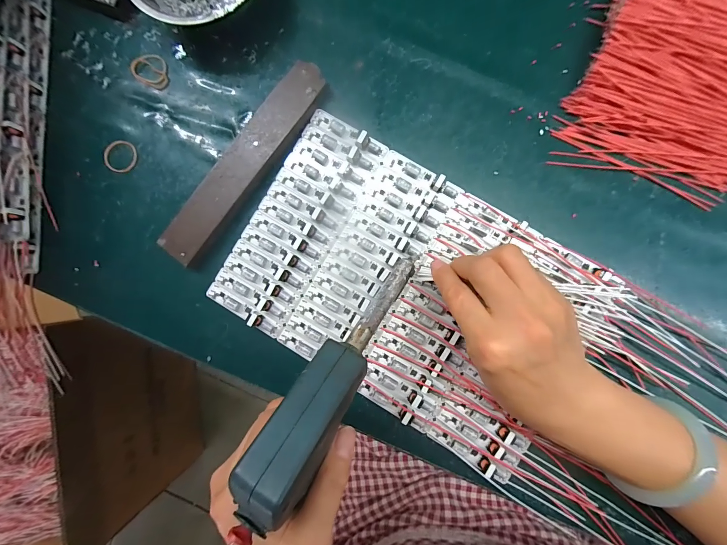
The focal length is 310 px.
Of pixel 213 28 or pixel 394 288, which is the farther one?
pixel 213 28

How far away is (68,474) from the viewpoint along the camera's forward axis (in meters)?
0.58

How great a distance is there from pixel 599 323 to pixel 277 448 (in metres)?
0.26

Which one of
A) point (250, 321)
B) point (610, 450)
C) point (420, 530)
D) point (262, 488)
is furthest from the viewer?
point (420, 530)

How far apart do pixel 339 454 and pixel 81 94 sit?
0.38 metres

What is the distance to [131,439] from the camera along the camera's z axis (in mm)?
707

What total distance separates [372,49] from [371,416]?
31.8cm

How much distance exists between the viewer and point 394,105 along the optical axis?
271mm

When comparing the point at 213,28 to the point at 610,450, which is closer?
the point at 610,450

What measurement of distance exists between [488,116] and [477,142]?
24 mm

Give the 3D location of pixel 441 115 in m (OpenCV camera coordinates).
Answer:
(0.067, -0.135, 0.268)

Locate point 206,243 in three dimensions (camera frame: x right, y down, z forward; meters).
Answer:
(-0.133, -0.025, 0.266)

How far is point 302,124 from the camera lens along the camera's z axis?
272 mm

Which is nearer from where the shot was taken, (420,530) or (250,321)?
(250,321)

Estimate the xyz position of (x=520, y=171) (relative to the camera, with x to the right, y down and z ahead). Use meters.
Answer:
(0.133, -0.086, 0.265)

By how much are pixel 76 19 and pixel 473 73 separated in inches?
14.57

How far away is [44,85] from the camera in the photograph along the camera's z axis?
0.28m

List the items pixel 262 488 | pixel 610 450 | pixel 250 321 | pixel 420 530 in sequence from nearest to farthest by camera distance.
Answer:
1. pixel 262 488
2. pixel 610 450
3. pixel 250 321
4. pixel 420 530

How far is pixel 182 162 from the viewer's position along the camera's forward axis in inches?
11.03

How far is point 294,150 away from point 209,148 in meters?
0.08

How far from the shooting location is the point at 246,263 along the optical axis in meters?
0.27

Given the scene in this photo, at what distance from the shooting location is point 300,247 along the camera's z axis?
0.26 metres

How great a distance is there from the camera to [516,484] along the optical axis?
255 mm
